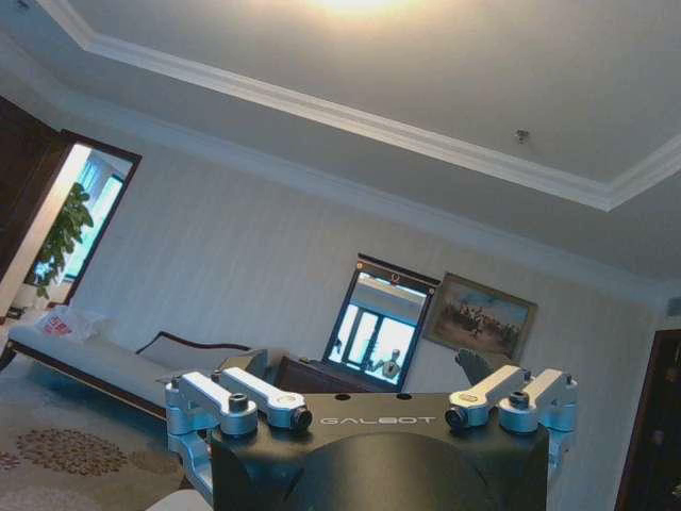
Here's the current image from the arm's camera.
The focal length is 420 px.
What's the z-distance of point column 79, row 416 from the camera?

roughly 2.88 m

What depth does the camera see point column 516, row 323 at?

roughly 3.64 m

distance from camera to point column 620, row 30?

roughly 1.70 m

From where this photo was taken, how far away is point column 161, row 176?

roughly 4.01 m

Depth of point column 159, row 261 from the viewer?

roughly 3.84 m

